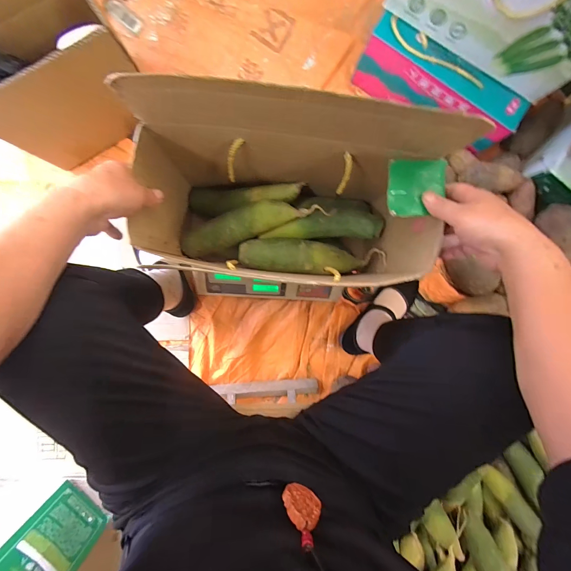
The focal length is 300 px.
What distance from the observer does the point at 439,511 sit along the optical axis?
664 millimetres

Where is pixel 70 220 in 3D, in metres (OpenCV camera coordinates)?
(-0.183, -0.055, 0.253)

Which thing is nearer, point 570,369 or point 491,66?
point 570,369

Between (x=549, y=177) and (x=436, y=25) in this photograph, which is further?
(x=549, y=177)

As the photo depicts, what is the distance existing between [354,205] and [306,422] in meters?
0.386

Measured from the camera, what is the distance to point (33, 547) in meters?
0.529

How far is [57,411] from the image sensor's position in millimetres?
310

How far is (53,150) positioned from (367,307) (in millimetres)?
722

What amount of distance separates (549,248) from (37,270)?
424 millimetres

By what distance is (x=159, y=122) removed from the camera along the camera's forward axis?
33.7 centimetres

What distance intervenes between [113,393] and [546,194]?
2.890ft

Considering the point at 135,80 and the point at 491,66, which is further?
the point at 491,66

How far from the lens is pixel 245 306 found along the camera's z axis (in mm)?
710

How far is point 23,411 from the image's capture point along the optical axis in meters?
0.288

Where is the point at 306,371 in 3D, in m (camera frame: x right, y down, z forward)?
(0.051, 0.210, 0.728)

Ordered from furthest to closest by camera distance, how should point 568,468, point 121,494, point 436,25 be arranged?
1. point 436,25
2. point 121,494
3. point 568,468

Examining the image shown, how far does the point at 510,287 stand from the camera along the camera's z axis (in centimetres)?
29.4

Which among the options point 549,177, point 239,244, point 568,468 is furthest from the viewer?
point 549,177

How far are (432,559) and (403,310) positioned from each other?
574 mm

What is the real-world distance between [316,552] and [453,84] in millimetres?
773

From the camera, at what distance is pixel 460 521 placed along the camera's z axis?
0.626m

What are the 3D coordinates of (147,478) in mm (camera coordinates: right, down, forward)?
(-167, 233, 354)

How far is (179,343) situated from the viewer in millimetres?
702
